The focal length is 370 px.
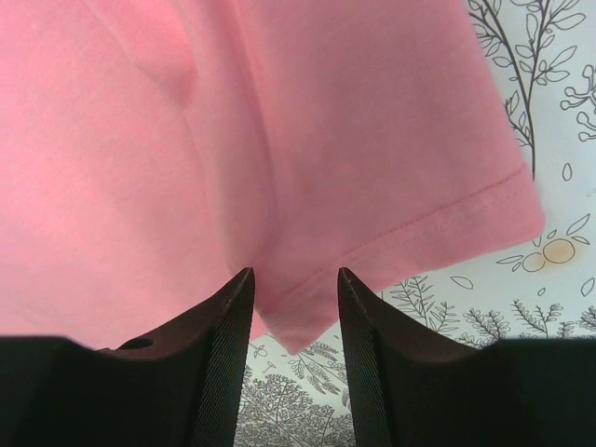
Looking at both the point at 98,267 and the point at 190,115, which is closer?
the point at 190,115

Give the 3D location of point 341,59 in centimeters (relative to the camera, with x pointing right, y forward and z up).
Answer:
(1.4, 12.1, 5.6)

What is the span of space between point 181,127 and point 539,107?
12.8cm

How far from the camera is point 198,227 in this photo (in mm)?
168

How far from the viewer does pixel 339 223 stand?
153 millimetres

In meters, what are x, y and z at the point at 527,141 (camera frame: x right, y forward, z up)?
(0.081, 0.127, 0.030)

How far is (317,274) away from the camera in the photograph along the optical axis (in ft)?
0.539

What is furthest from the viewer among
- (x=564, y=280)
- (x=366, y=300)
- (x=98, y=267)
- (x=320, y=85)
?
(x=98, y=267)

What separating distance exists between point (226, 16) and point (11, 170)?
0.414ft

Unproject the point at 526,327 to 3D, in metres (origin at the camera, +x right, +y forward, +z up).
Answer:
(0.107, 0.170, -0.047)

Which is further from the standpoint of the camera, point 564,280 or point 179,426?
point 564,280

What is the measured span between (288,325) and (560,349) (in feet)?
0.501

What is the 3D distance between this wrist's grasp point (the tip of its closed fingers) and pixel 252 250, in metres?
0.024

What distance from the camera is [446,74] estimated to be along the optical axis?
11.7 cm

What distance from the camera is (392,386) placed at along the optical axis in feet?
0.197

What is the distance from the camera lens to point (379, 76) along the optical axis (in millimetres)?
122

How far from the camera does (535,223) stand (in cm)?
14.0

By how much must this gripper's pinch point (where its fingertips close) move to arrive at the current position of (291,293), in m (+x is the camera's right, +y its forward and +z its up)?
(-0.002, 0.020, -0.011)

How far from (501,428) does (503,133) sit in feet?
0.378

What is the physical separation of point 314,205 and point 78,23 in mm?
108

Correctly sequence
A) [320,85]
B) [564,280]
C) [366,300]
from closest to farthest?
[366,300], [320,85], [564,280]

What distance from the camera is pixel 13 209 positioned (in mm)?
178

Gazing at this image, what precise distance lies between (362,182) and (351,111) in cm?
2.8

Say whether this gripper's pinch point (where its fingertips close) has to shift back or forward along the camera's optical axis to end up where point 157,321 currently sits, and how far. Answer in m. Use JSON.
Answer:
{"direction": "forward", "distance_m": 0.058}

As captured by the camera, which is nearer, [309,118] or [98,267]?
[309,118]

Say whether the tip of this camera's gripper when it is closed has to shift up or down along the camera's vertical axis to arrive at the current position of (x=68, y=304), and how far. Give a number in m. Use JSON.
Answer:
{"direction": "down", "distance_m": 0.025}

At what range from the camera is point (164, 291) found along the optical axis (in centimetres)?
19.3
